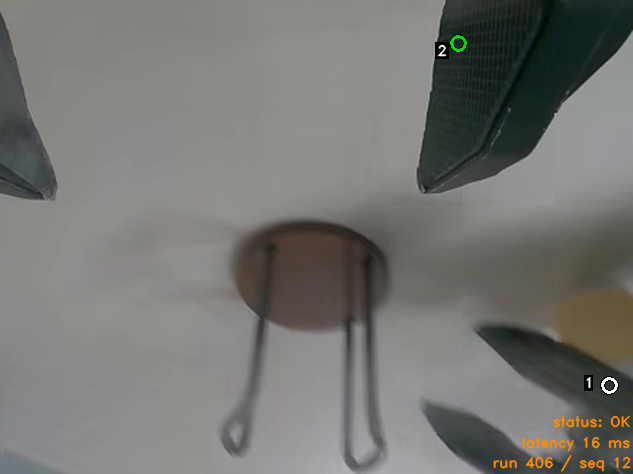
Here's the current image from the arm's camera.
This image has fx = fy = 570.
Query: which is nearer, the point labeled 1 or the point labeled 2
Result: the point labeled 2
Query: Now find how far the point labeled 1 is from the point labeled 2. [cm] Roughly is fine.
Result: around 24 cm
